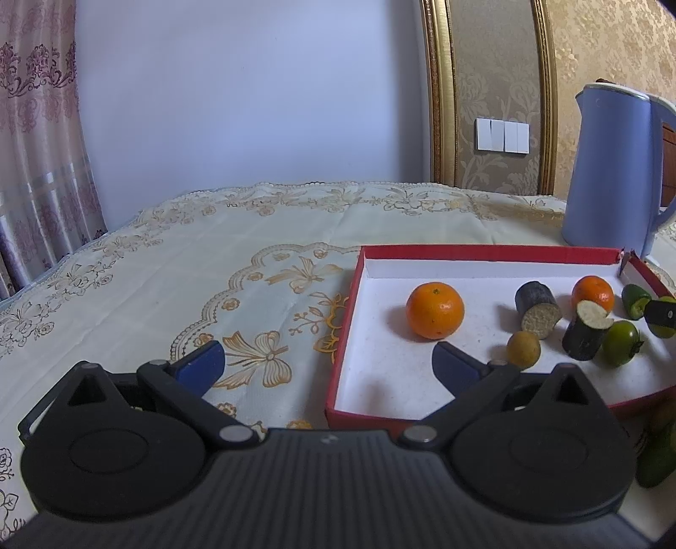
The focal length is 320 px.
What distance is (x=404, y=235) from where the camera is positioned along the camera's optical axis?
15.60 inches

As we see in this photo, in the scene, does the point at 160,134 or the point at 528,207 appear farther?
the point at 160,134

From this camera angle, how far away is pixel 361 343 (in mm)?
231

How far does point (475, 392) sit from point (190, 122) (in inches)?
41.60

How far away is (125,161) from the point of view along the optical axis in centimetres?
93.7

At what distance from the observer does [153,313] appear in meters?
0.285

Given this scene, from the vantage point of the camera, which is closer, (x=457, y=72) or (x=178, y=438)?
(x=178, y=438)

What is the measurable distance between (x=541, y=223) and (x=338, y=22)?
767 millimetres

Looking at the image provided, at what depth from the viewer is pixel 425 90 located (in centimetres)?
73.2

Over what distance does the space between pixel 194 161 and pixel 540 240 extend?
0.977 m

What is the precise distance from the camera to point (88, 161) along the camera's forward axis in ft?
3.046

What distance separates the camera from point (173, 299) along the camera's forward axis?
0.307 metres

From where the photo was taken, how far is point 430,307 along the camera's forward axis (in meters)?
0.210

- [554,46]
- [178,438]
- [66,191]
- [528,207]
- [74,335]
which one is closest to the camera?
[178,438]

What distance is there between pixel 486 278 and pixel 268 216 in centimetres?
35.0

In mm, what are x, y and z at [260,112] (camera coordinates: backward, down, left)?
(-852, -463, 203)

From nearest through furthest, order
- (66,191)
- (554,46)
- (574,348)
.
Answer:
1. (574,348)
2. (554,46)
3. (66,191)

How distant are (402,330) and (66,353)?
12.73 inches

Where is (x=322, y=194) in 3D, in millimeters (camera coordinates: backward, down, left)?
(-585, -137, 12)

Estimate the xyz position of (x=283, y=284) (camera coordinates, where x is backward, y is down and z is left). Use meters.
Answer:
(-0.314, 0.018, 0.045)

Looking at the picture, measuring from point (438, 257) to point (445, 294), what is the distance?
0.085 metres

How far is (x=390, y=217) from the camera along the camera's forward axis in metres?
0.452

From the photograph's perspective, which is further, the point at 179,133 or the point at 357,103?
the point at 179,133
